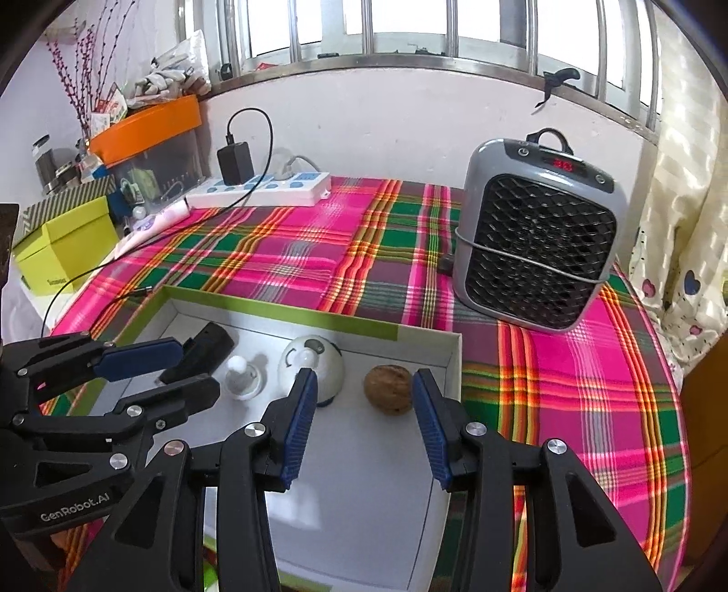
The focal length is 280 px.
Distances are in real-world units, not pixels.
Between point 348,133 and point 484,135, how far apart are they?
23.7 centimetres

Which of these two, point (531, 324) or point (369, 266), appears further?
point (369, 266)

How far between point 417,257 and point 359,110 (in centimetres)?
32.4

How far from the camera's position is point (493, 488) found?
0.053 meters

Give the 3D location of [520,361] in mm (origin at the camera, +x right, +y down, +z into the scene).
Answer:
(112, 40, 174)

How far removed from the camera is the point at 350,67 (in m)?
0.348

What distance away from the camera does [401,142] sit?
1.387 feet

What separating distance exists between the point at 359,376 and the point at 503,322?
0.119 metres

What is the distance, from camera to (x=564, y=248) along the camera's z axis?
0.449ft

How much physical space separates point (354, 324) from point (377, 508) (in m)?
0.107

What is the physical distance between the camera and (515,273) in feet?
0.544

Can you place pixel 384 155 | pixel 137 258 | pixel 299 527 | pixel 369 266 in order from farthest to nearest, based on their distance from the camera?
pixel 384 155
pixel 137 258
pixel 369 266
pixel 299 527

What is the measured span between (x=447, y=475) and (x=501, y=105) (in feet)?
1.620

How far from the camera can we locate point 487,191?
0.146 meters

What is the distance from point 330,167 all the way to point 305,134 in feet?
0.275

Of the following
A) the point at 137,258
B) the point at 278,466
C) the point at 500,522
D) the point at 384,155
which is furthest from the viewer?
the point at 384,155

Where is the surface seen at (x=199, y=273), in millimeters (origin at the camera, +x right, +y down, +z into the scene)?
(-177, -35, 265)

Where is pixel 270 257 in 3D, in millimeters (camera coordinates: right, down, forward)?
(-94, -50, 275)

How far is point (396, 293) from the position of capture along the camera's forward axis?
0.228 meters

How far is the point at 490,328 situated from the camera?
19.8cm

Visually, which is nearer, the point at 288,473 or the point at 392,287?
the point at 288,473

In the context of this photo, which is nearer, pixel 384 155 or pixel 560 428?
pixel 560 428

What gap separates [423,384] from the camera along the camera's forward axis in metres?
0.107
